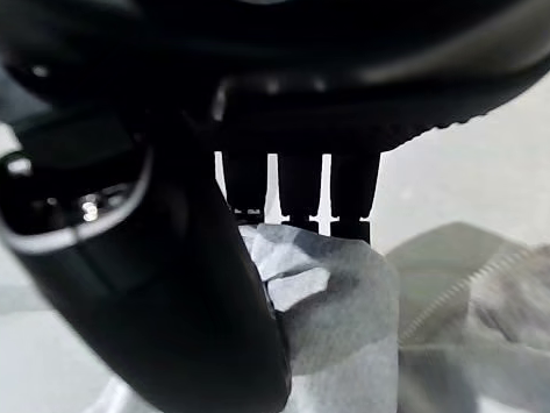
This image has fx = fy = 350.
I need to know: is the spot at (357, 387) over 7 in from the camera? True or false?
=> False
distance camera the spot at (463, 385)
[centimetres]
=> About 14 cm
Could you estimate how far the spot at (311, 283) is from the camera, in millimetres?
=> About 89 mm
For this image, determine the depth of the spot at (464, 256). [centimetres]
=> About 20 cm
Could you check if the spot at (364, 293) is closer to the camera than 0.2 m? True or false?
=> True
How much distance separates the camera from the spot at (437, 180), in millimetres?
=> About 248 mm
